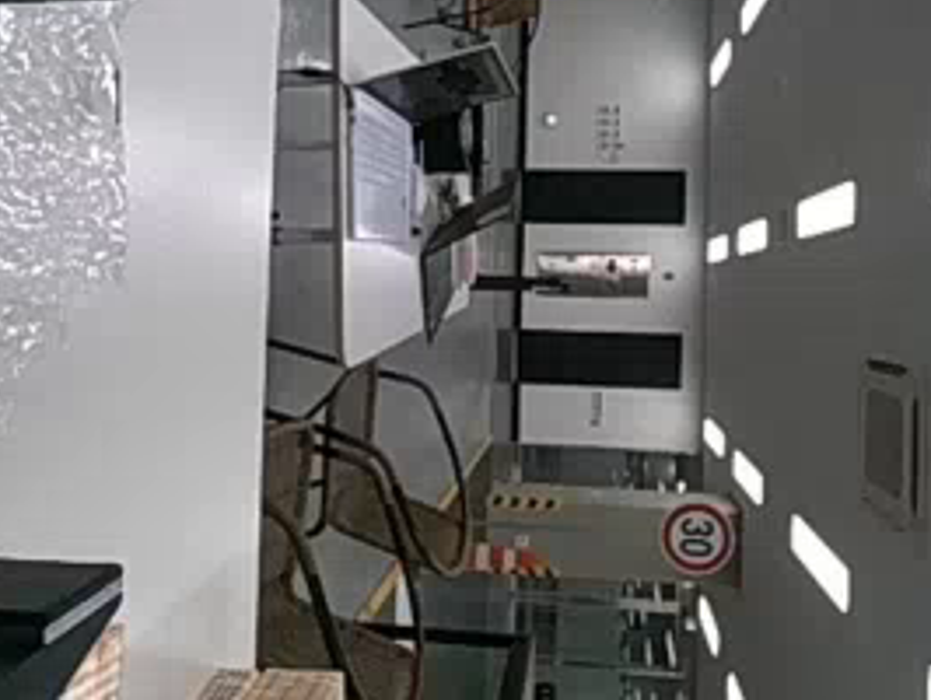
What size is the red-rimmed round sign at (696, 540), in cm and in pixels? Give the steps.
Actual size ≈ 44.9 cm
Opposite edges: (663, 540), (736, 540)
Apparent size = 736 - 663 = 73 px
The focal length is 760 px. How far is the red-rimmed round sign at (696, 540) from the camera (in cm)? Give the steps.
Depth = focal length · actual size / apparent size = 760 · 44.9 / 73 = 467.5 cm
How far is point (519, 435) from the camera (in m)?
7.863
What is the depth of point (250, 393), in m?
0.618
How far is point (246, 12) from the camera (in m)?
0.600
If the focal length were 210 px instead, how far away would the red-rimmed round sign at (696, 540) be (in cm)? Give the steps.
Depth = focal length · actual size / apparent size = 210 · 44.9 / 73 = 129.2 cm
